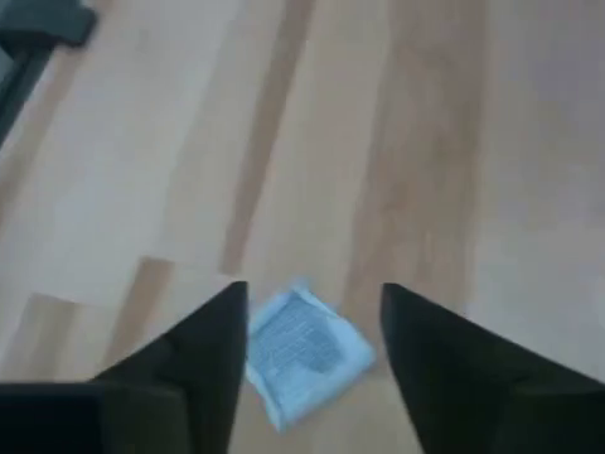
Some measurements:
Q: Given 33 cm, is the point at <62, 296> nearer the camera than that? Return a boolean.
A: true
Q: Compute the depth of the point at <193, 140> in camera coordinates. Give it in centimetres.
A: 19.6 cm
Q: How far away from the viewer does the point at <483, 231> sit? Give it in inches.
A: 6.6 in
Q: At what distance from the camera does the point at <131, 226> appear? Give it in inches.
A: 7.1 in
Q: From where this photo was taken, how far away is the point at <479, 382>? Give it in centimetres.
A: 6.4 cm
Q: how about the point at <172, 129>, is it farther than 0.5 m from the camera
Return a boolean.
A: false
